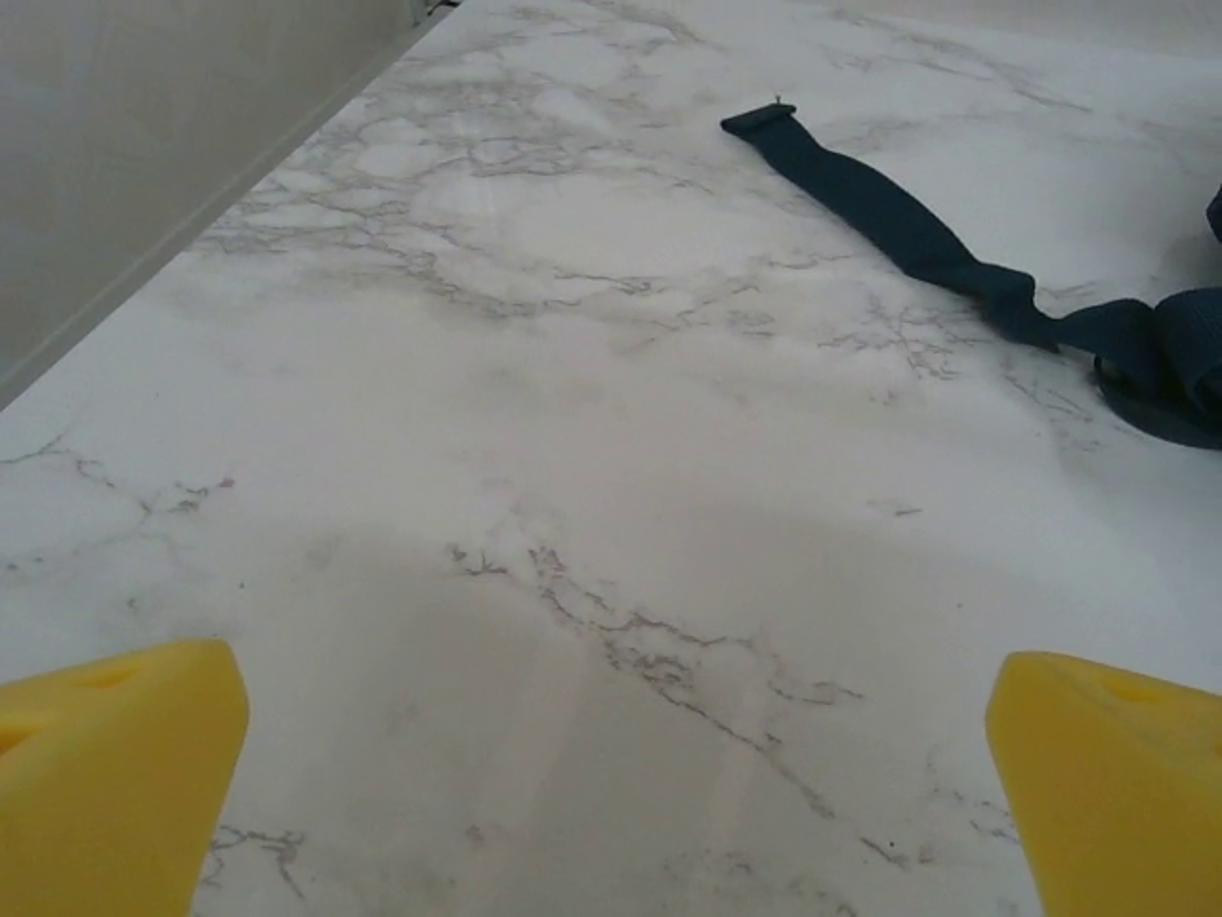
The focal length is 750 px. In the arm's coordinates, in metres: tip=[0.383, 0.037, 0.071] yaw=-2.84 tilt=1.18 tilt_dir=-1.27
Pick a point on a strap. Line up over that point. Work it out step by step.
Strap: pixel (1156, 354)
Spot straight below the gripper: (615, 807)
Gap right in the picture ≈ 0.149 m
Gap up in the picture ≈ 0.116 m
Picture right, in the arm's axes = (cos(yaw), sin(yaw)) = (cos(-2.84), sin(-2.84)) = (-0.955, -0.297)
Picture up, in the arm's axes = (-sin(yaw), cos(yaw)) = (0.297, -0.955)
Move = gap right × picture right + gap up × picture up = 0.149 × (-0.955, -0.297) + 0.116 × (0.297, -0.955) = (-0.108, -0.155) m
Goal = tip + move = (0.383, 0.037) + (-0.108, -0.155) = (0.275, -0.118) m
Distance to move = √((-0.108)² + (-0.155)²) = 0.189 m
Already lined up (within 0.02 m)? 0.189 ≥ 0.02, so no
